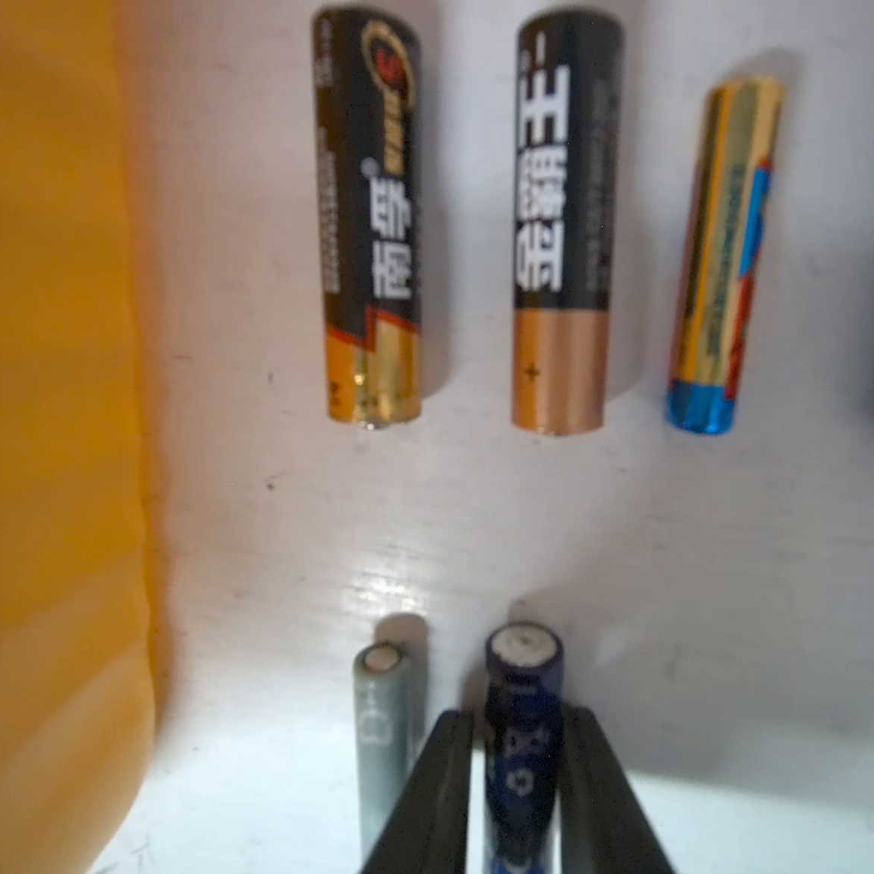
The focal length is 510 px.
Need to know: does aligning with the grey battery at pixel (385, 726) require a leftward move of the jaws? Write 1 for yes and 0 for no. -> 1
What's the left-right separation from the fingertips to the dark blue battery at pixel (521, 678)? Tell me briefly. -> Approximately 0.2 centimeters to the right.
